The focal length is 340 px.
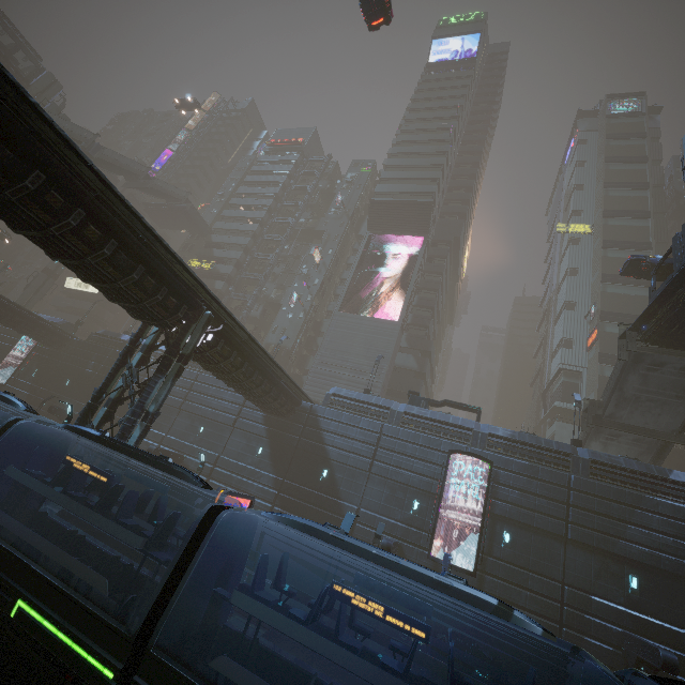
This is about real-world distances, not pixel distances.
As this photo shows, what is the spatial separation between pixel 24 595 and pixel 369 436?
19.8 metres

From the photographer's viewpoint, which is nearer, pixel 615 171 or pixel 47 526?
pixel 47 526

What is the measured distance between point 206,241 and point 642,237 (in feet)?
213

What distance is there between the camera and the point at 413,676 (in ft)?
22.6

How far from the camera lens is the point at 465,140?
61.0 metres

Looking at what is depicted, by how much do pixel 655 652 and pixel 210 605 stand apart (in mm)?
18986

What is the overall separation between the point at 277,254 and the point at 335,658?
51775mm

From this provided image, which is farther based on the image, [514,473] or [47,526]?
[514,473]

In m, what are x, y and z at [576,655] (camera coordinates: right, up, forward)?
(11.82, -15.82, 17.31)

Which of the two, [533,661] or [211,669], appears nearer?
[211,669]

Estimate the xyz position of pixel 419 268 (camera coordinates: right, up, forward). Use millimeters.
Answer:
(10341, 10052, 46281)

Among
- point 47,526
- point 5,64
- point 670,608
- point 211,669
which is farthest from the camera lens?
point 5,64

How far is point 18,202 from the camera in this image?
1005cm

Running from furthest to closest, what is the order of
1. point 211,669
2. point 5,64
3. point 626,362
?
point 5,64 → point 626,362 → point 211,669

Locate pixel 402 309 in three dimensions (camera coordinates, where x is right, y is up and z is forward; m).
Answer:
(7.63, 4.12, 43.19)

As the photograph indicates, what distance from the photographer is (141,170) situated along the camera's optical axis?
1876 inches

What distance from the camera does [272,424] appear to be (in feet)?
90.6

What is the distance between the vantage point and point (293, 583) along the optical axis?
72.2 ft

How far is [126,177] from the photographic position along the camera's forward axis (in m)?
49.7

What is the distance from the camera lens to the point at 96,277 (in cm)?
1301

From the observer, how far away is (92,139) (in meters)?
40.6

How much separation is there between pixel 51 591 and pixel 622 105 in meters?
88.5

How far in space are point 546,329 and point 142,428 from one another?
6025 centimetres
